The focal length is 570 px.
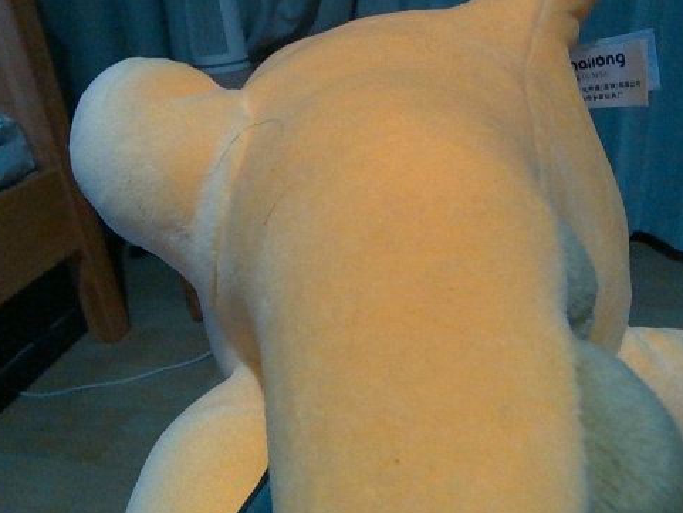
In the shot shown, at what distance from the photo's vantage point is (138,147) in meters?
0.121

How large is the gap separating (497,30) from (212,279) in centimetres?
10.0

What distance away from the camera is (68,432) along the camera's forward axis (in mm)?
978

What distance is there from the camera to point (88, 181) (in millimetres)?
128

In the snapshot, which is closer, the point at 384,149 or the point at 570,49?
the point at 384,149

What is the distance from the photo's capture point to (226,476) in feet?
0.325

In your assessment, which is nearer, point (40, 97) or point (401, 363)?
point (401, 363)

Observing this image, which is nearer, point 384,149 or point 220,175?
point 384,149

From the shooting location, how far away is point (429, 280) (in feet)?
0.199

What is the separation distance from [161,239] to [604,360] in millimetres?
90

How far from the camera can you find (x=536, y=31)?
15.3 centimetres

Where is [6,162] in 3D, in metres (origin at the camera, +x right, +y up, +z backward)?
(-0.560, 0.156, -0.914)

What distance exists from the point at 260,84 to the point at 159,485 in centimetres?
8.3

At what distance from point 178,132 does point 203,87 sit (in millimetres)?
19

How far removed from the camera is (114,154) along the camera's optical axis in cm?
12.3

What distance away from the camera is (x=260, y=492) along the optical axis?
66 millimetres

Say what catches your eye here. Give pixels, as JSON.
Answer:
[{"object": "white printed tag", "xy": [615, 67]}]

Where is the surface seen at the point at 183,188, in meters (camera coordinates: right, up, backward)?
(-0.033, 0.014, -0.117)
